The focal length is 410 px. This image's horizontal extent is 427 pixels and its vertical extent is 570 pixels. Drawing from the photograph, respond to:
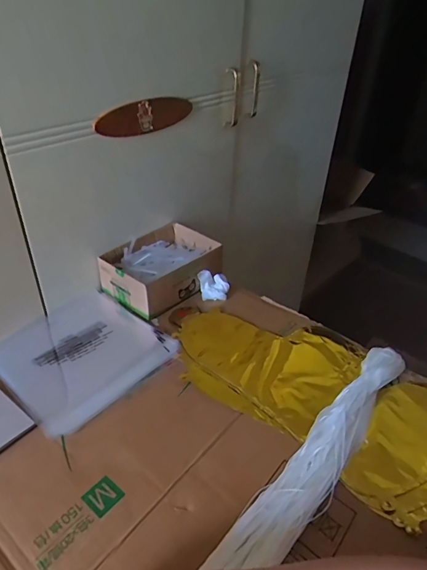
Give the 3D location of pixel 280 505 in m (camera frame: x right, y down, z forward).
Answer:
(0.068, 0.226, 0.422)

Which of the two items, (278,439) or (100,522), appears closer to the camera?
(100,522)

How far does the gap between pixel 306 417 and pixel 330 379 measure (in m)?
0.087

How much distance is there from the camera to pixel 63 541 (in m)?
0.403

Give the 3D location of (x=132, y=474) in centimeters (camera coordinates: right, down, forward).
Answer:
(-9.0, 21.1, 46.1)

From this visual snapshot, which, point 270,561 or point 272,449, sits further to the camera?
point 272,449

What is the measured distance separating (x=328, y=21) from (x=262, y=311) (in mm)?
866

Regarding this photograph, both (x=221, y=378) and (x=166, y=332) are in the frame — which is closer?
(x=221, y=378)

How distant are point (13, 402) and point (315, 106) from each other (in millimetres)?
1135

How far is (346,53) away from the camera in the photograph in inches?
43.16

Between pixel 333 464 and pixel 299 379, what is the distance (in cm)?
14.7

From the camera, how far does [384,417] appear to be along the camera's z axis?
548 millimetres

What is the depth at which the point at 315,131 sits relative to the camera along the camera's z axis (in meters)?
1.310

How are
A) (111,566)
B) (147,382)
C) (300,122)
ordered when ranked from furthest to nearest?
(300,122) > (147,382) > (111,566)

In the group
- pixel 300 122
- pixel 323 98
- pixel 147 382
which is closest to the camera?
pixel 147 382

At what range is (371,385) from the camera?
1.784 ft

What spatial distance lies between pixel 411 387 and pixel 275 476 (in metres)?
0.256

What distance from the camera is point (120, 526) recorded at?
41.7 cm

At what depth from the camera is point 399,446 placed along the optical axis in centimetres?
52.2

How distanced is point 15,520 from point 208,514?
196 millimetres

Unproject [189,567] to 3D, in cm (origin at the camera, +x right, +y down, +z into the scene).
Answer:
(-2.3, 27.2, 39.8)

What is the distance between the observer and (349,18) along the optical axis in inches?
41.44

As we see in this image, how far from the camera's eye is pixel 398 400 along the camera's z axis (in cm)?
56.8
